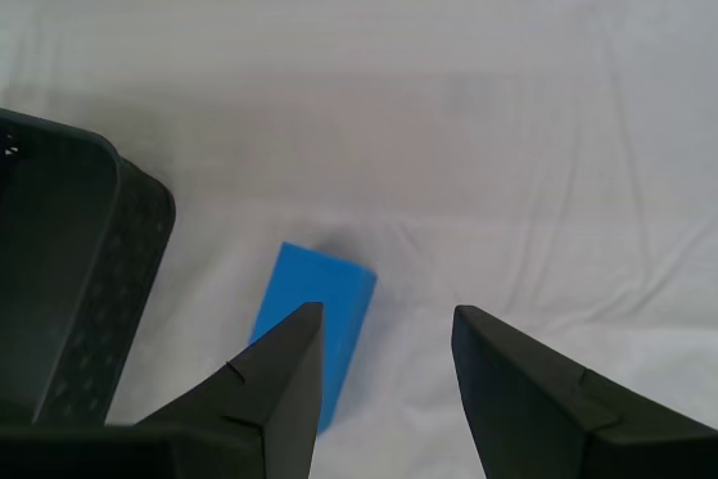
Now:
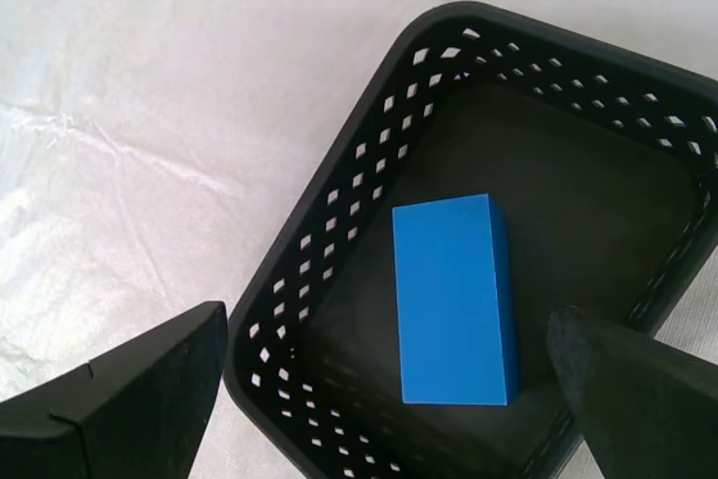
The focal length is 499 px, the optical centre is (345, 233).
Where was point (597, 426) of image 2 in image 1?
on the gripper
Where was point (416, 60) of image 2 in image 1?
out of view
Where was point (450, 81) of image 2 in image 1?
[2, 156]
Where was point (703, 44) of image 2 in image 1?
[163, 102]
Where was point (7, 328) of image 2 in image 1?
out of view
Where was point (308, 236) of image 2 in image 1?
out of view
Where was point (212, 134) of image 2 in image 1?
out of view
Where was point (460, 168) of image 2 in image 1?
[29, 221]
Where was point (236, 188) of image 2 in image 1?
out of view
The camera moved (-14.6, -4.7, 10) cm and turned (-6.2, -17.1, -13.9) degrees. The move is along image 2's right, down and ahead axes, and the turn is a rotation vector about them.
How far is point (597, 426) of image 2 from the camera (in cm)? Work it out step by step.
In image 1: it moves with the camera, so can't triangulate
Depth by eye ≈ 8.8 cm
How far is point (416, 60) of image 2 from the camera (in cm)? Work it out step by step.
In image 1: out of view, so can't triangulate
Depth by eye ≈ 22.2 cm
